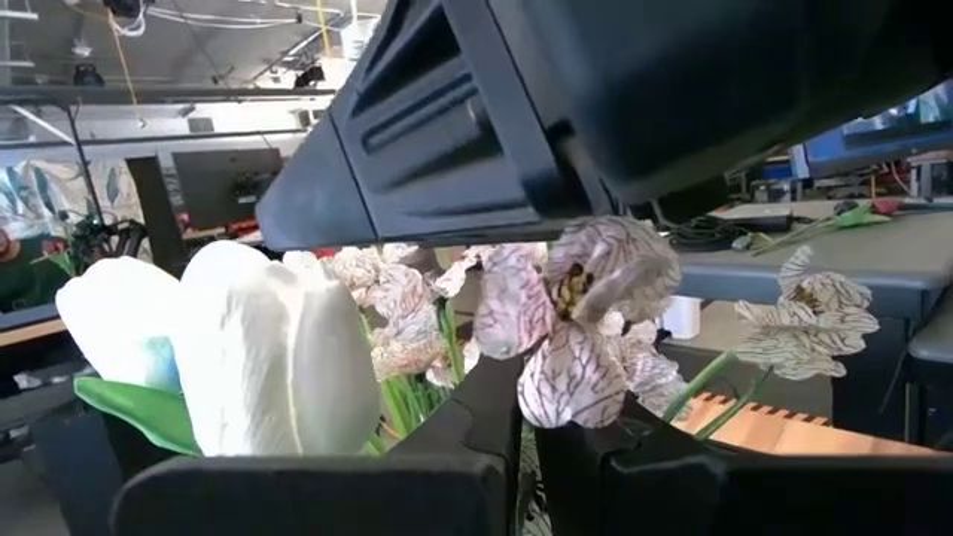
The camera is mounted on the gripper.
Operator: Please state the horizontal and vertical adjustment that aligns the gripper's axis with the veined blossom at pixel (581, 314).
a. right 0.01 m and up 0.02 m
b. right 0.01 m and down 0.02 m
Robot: a.
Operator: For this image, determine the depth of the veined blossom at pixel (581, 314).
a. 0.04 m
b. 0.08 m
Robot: b.
